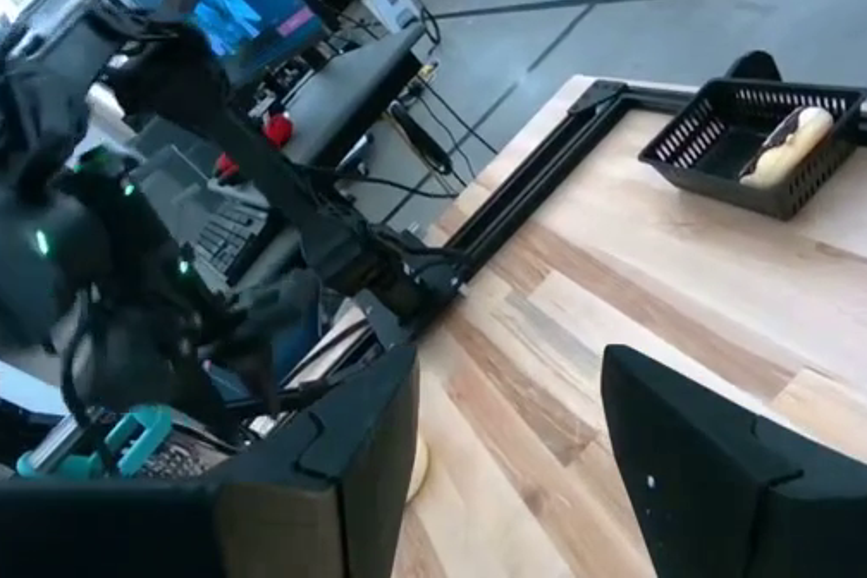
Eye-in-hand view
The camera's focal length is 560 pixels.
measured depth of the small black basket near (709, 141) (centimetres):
56.4
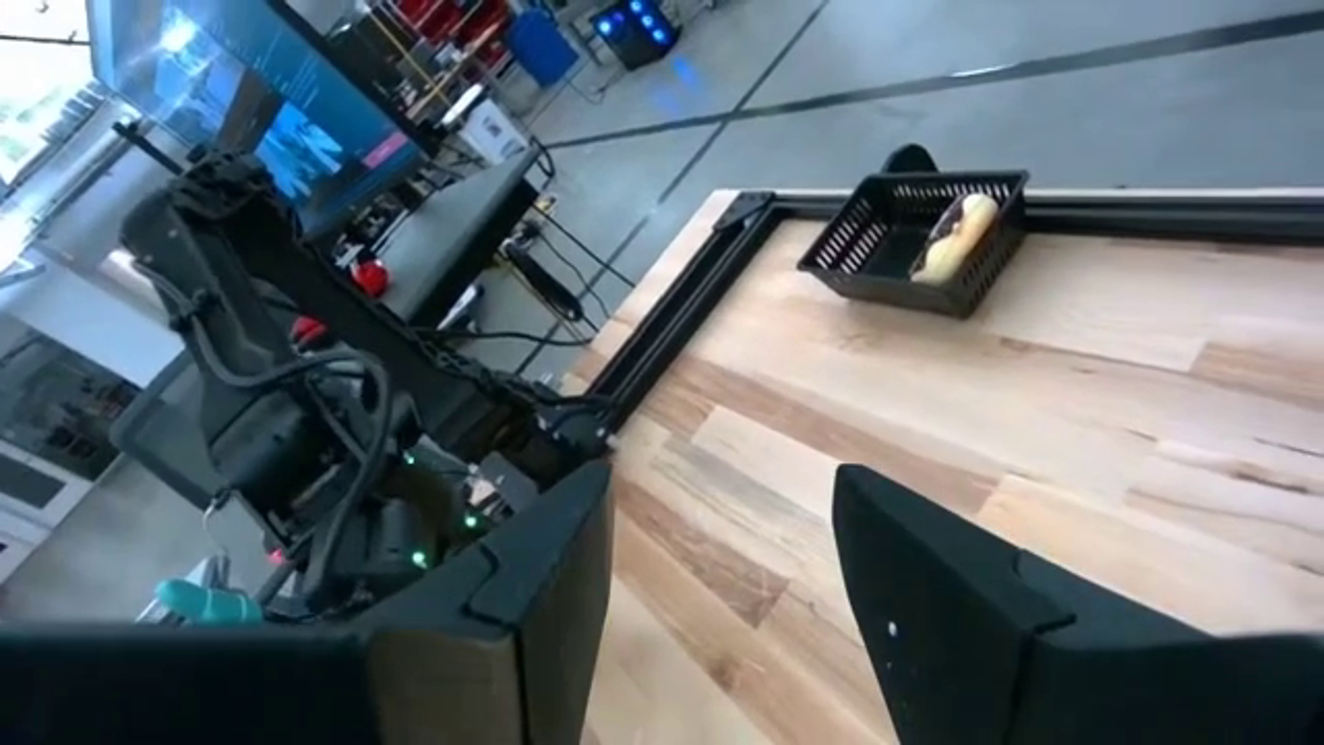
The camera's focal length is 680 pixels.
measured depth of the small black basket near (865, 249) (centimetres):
60.7
